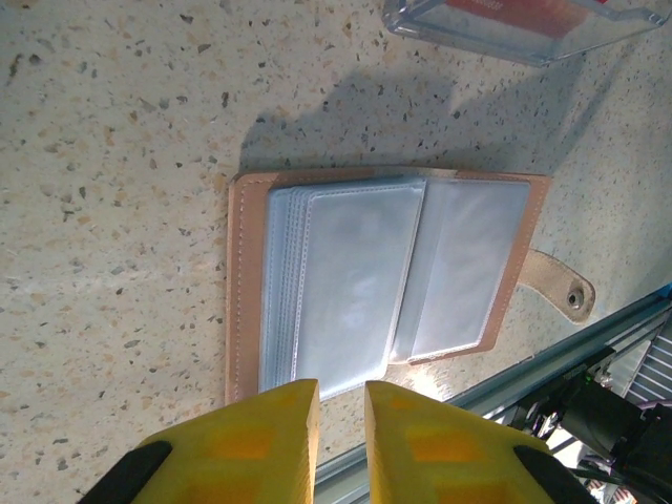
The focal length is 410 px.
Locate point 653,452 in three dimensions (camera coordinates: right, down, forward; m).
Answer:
(0.281, 0.178, 0.359)

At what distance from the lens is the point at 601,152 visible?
0.274 metres

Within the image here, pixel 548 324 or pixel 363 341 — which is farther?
pixel 548 324

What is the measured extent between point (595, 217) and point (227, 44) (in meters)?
0.308

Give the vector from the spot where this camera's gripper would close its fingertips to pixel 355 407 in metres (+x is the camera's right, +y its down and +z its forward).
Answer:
(0.009, 0.051, 0.130)

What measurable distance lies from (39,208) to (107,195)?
1.6 centimetres

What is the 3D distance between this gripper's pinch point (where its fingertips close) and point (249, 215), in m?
0.065

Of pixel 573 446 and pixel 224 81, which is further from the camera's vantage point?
pixel 573 446

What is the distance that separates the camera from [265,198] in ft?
0.428

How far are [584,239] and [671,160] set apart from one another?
0.134 m

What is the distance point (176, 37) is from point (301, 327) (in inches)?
3.96

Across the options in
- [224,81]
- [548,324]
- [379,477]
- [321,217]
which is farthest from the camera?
[548,324]

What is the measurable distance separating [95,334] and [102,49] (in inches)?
3.15

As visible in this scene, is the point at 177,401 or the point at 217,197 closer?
the point at 217,197

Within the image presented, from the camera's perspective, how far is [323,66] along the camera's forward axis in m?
0.132

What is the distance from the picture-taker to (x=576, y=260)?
325 millimetres

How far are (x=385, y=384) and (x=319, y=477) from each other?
17.9cm

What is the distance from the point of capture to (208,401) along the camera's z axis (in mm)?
160

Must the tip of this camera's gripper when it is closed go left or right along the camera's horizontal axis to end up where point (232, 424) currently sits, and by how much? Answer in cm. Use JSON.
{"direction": "left", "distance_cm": 1.9}

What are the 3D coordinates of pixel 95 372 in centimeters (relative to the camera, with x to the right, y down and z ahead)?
(-7.6, 3.8, 12.8)

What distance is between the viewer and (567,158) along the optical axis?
0.250 m

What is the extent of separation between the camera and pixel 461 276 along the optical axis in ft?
0.652

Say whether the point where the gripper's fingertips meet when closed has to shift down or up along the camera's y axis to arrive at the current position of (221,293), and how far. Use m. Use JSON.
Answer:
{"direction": "up", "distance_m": 0.019}

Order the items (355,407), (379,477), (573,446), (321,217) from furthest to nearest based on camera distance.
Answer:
(573,446) → (355,407) → (321,217) → (379,477)

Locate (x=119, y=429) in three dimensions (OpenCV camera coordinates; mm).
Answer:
(-76, 62, 141)

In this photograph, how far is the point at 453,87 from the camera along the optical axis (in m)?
0.170

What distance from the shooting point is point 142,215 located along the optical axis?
0.118 m
